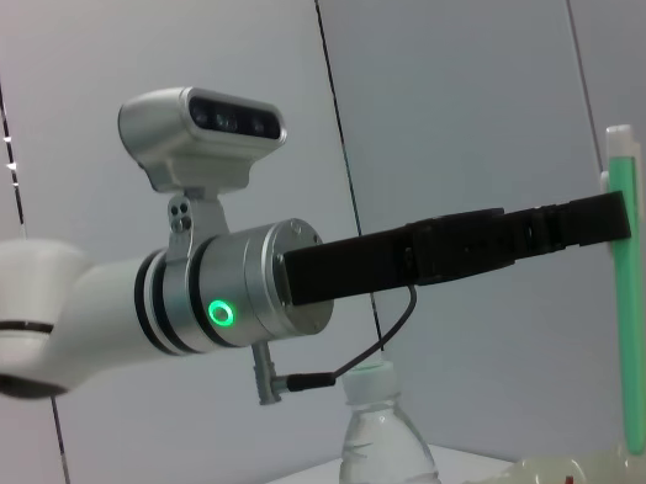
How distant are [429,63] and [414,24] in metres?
0.051

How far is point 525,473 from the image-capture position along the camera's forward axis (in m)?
0.602

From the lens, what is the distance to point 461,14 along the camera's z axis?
0.769 meters

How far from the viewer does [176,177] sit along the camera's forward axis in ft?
1.176

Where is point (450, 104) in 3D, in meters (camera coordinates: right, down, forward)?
(0.138, -0.150, 0.804)

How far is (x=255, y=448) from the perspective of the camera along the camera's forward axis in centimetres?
91.5

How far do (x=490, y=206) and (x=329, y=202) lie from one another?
265 mm

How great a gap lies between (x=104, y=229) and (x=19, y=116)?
15.3 centimetres

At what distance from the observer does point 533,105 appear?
0.703 m

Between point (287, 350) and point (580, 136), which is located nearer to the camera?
point (580, 136)

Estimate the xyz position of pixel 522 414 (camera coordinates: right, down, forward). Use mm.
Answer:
(209, 181, 783)

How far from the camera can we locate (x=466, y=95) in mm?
781

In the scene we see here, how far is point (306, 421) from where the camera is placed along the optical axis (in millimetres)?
943

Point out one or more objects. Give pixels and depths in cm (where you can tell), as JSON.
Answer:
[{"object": "art knife", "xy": [629, 307]}, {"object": "bottle", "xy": [390, 461], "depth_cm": 42.3}]

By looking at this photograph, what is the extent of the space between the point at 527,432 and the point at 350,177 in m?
0.398

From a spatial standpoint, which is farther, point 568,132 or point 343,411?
point 343,411

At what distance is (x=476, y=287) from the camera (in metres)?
0.812

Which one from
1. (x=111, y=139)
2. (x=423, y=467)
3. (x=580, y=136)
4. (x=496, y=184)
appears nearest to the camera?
(x=423, y=467)
